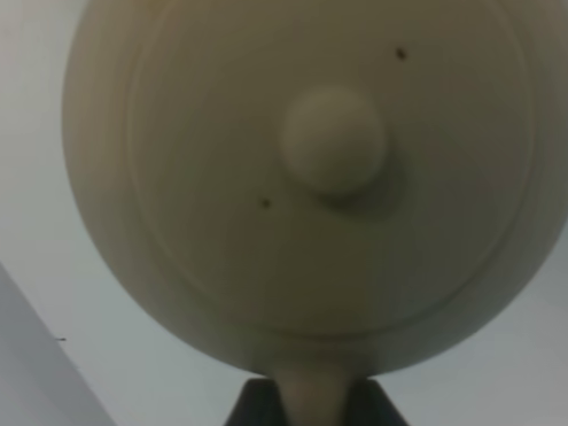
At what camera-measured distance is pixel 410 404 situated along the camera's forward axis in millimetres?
292

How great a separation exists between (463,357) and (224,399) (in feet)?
0.408

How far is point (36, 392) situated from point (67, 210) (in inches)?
4.58

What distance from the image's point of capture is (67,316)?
355mm

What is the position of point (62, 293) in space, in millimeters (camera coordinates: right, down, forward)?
(-109, 40, 347)

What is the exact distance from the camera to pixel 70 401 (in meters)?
0.375

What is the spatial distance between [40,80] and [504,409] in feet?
0.707

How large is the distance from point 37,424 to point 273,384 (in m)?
0.297

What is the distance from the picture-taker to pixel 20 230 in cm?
32.9

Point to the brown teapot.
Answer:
(327, 153)

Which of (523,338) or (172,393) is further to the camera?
(172,393)

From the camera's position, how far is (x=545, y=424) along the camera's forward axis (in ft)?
0.858

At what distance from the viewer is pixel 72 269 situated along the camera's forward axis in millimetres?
335

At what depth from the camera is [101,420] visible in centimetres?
37.9

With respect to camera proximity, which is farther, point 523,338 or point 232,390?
point 232,390

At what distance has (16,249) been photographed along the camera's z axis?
0.340 meters

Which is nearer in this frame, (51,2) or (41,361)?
(51,2)

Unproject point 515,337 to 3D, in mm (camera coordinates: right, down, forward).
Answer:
(81, 43, 242)
